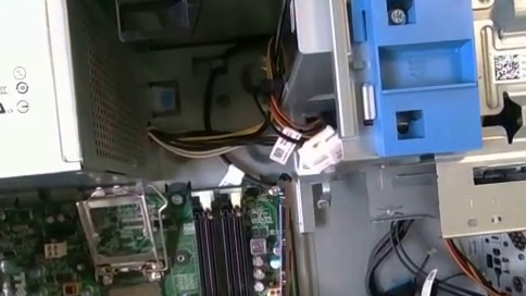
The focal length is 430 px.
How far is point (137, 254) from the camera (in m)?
0.31
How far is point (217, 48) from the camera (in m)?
0.32
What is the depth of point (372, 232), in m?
0.33
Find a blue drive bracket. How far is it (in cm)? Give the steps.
Position in the image: (412, 16)
Edges: (368, 51), (473, 43)
Size in the image = √((473 − 368)² + (51 − 43)²) = 105 px
Physical size ≈ 4.0 cm
Depth = focal length × physical size / size in the image = 430 × 4.0 / 105 = 16.4 cm
